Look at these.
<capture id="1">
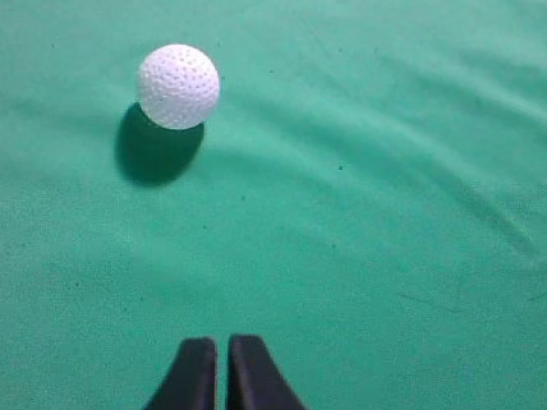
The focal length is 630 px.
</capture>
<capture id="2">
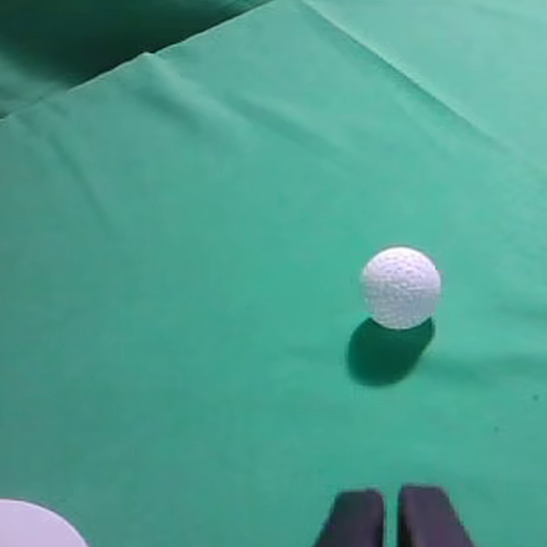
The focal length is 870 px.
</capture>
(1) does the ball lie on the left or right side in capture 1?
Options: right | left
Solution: left
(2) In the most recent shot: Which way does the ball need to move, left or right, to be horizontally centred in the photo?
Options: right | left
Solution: left
